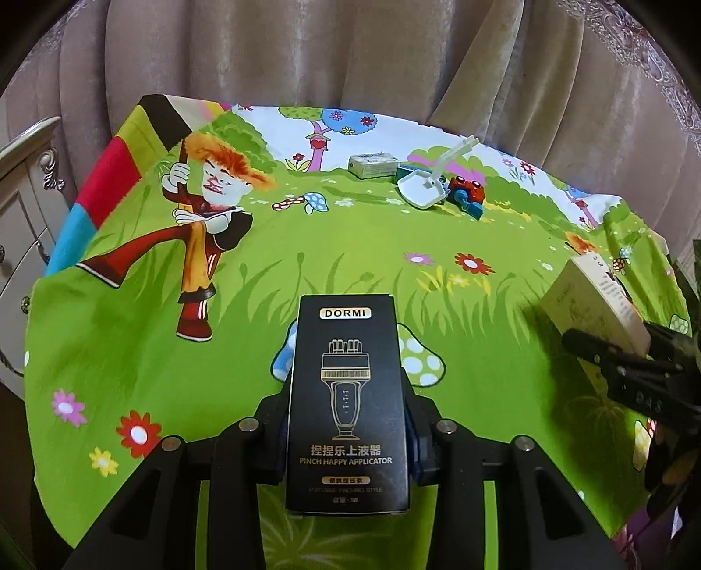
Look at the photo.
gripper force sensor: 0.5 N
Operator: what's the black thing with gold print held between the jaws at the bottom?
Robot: It's a box for a DORMI Pinch Happy Applicator.
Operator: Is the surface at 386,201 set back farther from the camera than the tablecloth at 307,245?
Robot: Yes.
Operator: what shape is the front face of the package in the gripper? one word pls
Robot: Rectangular
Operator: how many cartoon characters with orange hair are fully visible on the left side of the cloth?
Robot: There is one.
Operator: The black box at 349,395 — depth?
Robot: Close to 8.6 centimetres.
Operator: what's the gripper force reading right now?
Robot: The gripper force sensor reads 0.5 N.
